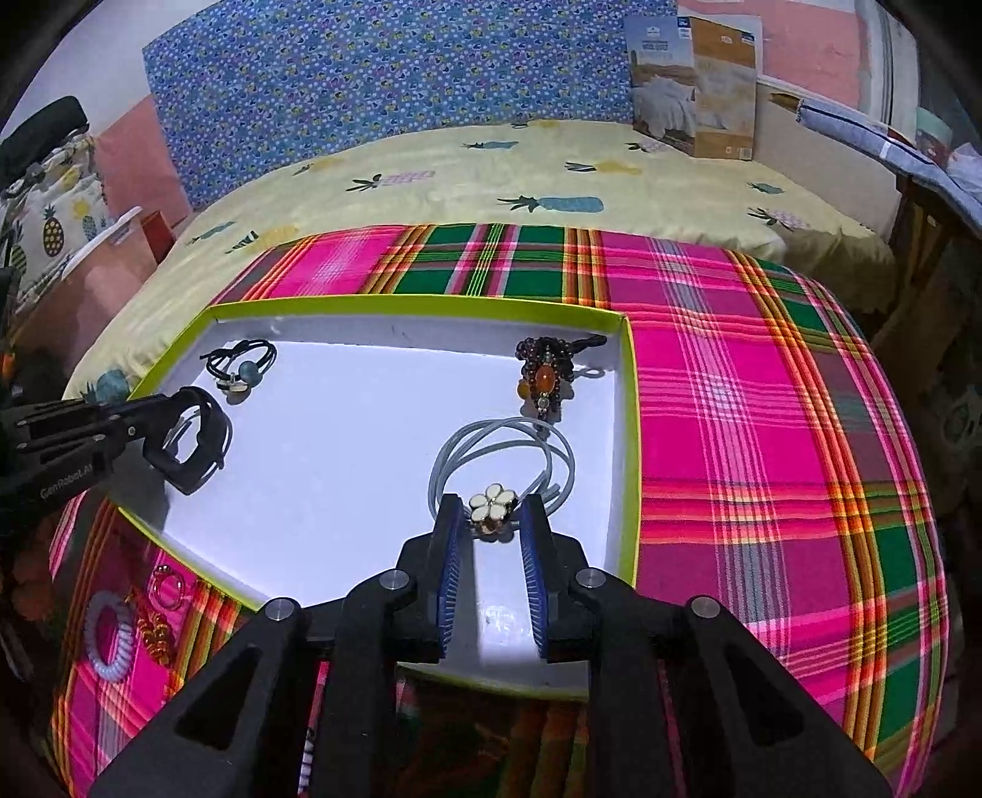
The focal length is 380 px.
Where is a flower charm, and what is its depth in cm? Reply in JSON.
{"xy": [492, 505], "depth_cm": 12.6}
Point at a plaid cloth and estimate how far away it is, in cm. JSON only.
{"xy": [785, 497], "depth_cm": 12.7}
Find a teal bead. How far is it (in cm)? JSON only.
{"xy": [250, 375], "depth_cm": 19.2}
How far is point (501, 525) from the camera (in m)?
0.125
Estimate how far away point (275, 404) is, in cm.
18.5
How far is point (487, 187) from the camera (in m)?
0.612
